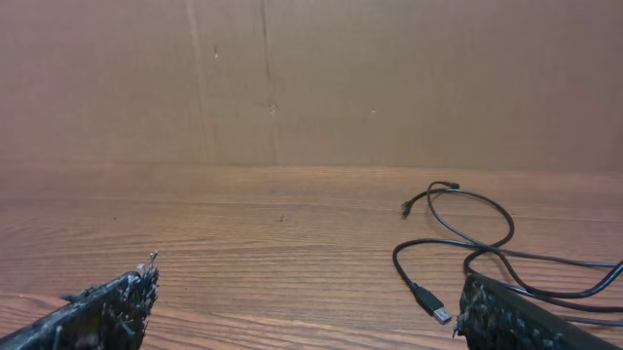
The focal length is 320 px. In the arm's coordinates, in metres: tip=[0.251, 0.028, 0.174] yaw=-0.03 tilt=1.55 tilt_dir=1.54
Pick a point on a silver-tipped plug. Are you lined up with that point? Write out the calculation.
Silver-tipped plug: at (438, 313)
Where the gripper would land if lowered vertically: below the image
Error right in the image ~ 0.115 m
Error up in the image ~ 0.144 m
Image right, in the arm's axes = (cos(yaw), sin(yaw)) = (cos(-0.03), sin(-0.03)) = (1.000, -0.030)
Image up, in the arm's axes = (-sin(yaw), cos(yaw)) = (0.030, 1.000)
Move = error right * image right + error up * image up = 0.115 * (1.000, -0.030) + 0.144 * (0.030, 1.000) = (0.119, 0.141) m
Goal = tip + move = (0.251, 0.028) + (0.119, 0.141) = (0.370, 0.169) m
Distance to move = sqrt(0.119**2 + 0.141**2) = 0.185 m
Lined up (within 0.02 m)? 0.185 >= 0.02, so no
